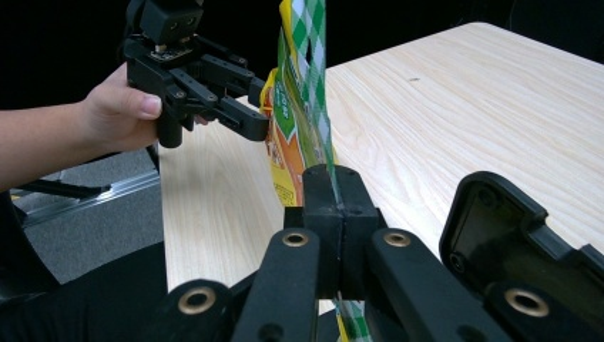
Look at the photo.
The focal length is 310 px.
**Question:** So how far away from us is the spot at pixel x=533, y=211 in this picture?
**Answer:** Around 97 mm.

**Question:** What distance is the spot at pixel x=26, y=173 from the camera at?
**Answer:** About 325 mm from the camera.

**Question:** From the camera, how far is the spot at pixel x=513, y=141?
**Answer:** Looks like 339 mm.

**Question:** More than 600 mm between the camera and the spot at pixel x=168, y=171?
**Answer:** no

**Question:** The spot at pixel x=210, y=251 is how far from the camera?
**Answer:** Maybe 298 mm.

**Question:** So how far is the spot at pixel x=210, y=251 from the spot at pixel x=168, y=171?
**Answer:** Approximately 144 mm.

